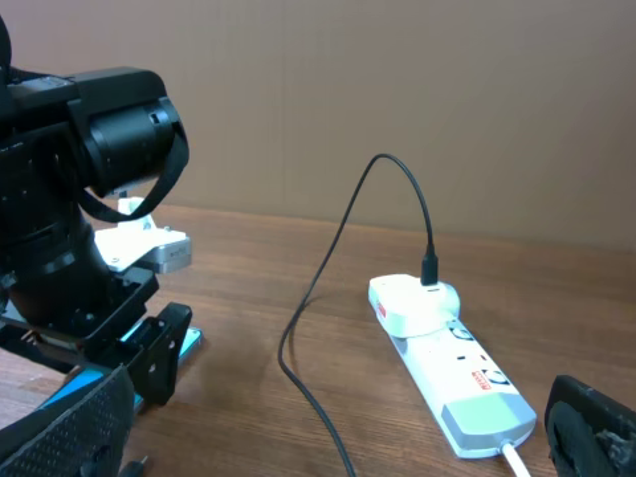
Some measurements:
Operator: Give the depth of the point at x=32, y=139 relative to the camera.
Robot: The point at x=32, y=139 lies at roughly 22.5 cm from the camera.
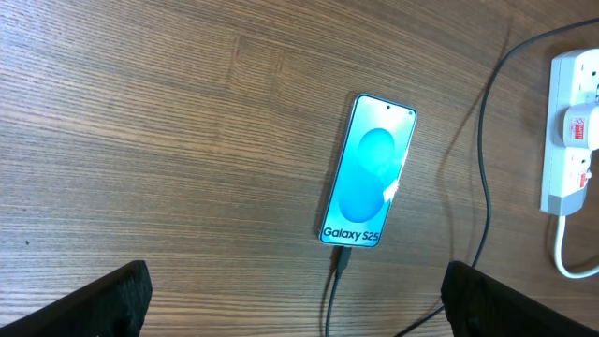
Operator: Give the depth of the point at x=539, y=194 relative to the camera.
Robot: The point at x=539, y=194 lies at roughly 40.4 cm from the camera.
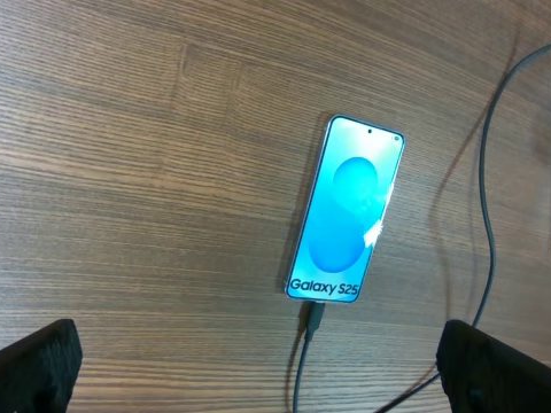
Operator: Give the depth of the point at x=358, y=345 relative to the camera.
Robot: The point at x=358, y=345 lies at roughly 34.3 cm from the camera.
